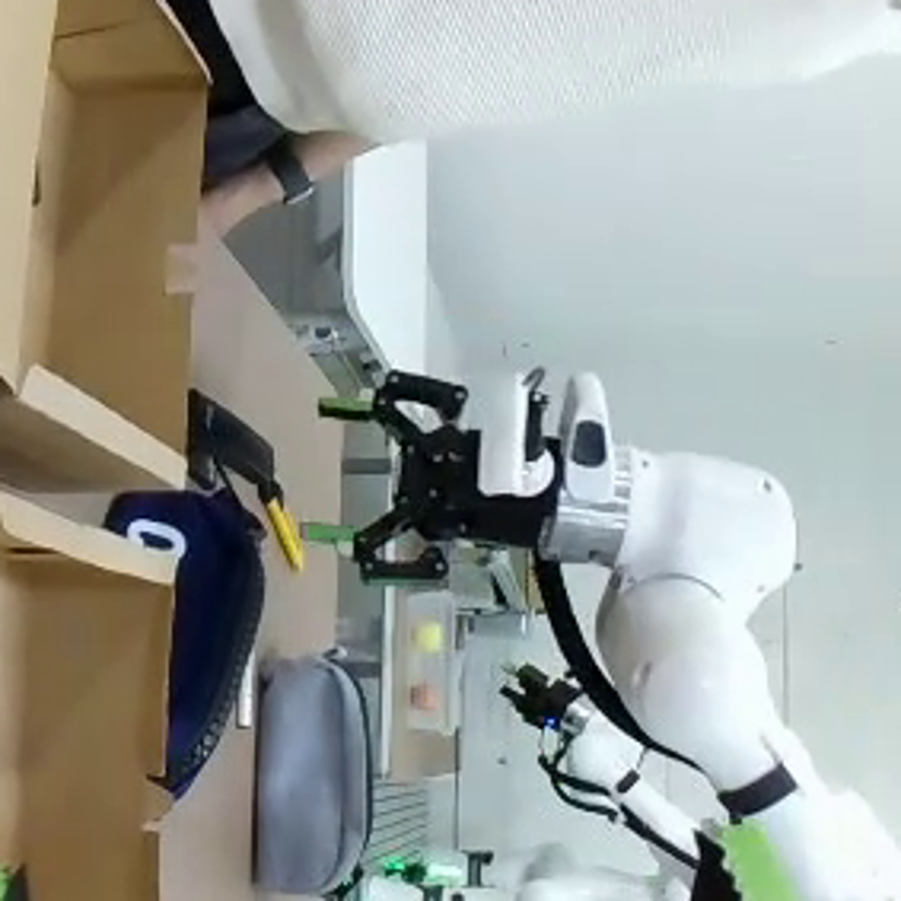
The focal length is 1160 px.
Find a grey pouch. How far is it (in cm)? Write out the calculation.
Pixel: (313, 800)
Endpoints: (313, 657), (313, 893)
Span in the image = 893 − 657 = 236 px
True span ≈ 20.9 cm
Depth = focal length × true span ÷ span in the image = 1160 × 20.9 ÷ 236 = 102.7 cm
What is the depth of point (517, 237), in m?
2.961
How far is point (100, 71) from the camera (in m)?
0.605
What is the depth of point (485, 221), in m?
2.884
